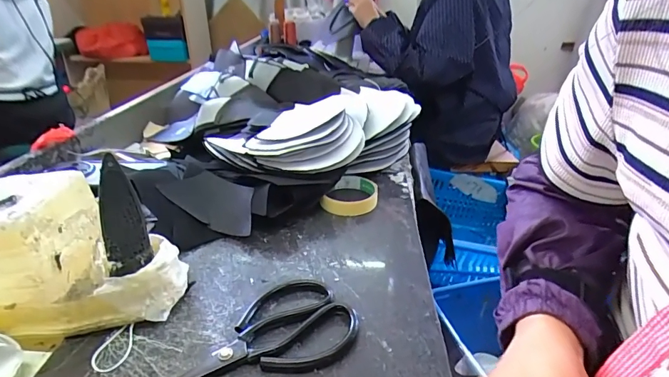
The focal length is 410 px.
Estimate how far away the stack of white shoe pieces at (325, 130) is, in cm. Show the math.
Edge pixels: (203, 138), (408, 138)
Physical size ≈ 32.8 cm
Size in the image = 408 - 203 = 205 px
Distance = focal length × physical size / size in the image = 410 × 32.8 / 205 = 65.6 cm
